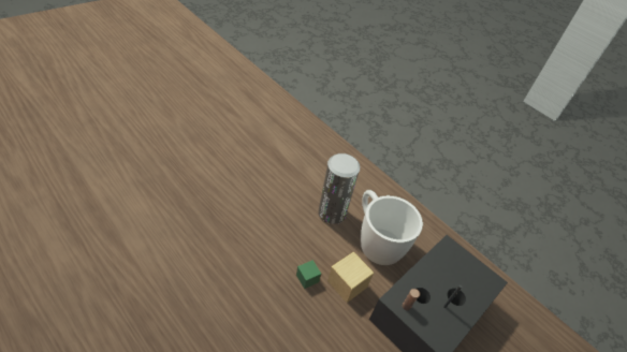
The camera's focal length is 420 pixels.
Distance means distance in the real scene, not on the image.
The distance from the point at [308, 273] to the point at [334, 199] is 0.132 m.
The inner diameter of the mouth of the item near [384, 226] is 0.086 m.
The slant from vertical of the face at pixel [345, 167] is 89 degrees.
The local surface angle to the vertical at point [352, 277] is 89 degrees.
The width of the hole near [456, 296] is 0.029 m.
